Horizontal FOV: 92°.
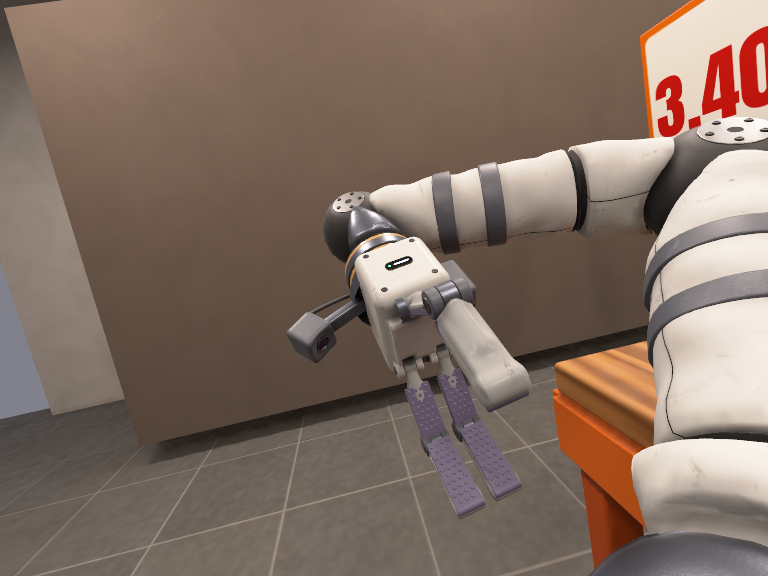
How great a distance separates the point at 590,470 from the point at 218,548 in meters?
1.621

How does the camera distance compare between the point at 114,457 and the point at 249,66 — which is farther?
the point at 114,457

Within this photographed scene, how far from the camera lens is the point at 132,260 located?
2.241 metres

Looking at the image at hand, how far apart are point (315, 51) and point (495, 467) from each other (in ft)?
8.372

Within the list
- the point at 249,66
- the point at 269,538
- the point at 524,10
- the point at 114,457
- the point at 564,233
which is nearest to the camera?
the point at 564,233

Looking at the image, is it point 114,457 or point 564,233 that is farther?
point 114,457

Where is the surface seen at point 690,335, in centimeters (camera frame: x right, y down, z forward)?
(13.4, 2.1, 16.3)

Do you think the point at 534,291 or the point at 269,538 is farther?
the point at 534,291

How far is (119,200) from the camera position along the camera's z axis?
219.6 cm

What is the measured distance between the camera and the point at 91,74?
2.106 metres

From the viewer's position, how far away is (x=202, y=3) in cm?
213.0

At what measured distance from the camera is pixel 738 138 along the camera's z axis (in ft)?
0.742

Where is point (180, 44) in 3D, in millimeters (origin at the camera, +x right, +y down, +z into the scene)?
(-1169, -1398, 2141)

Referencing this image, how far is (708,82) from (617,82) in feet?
3.819

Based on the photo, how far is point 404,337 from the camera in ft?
0.793

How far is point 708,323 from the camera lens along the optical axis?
0.520 feet

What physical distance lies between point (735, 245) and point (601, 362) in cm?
54.9

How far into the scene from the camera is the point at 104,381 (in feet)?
12.869

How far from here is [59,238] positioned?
3.720 m

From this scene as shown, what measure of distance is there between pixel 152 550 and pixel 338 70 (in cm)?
265.0

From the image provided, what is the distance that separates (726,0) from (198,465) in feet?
10.913

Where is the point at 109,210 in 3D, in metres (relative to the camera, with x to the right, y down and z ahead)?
(-1.617, -0.456, 2.195)

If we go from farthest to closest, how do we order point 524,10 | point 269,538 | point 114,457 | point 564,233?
point 114,457
point 524,10
point 269,538
point 564,233
